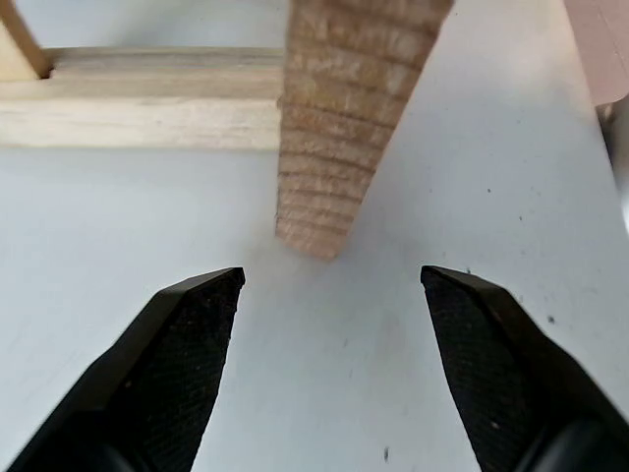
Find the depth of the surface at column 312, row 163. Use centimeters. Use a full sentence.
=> Along the camera's viewing axis, the surface at column 312, row 163 is 8.4 centimeters out.
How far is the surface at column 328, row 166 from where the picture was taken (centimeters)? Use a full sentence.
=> From where the picture was taken, the surface at column 328, row 166 is about 8.4 centimeters away.
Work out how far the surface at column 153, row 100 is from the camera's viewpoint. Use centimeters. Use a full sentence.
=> The distance from the camera to the surface at column 153, row 100 is 12.0 centimeters.
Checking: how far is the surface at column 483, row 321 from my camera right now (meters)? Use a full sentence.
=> The surface at column 483, row 321 has a depth from the camera of 0.065 meters.
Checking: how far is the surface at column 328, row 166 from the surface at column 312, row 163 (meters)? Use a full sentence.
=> The real-world distance between the surface at column 328, row 166 and the surface at column 312, row 163 is approximately 0.005 meters.
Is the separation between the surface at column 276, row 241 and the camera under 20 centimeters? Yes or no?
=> yes
